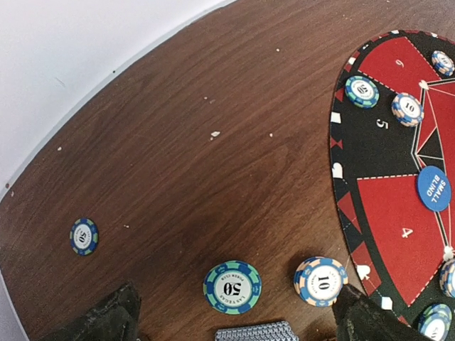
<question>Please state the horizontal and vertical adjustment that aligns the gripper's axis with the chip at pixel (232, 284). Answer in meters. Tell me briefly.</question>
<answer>Move the gripper 0.002 m left and 0.053 m down.</answer>
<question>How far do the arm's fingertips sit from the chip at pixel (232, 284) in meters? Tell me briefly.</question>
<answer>The chip at pixel (232, 284) is 0.077 m away.</answer>
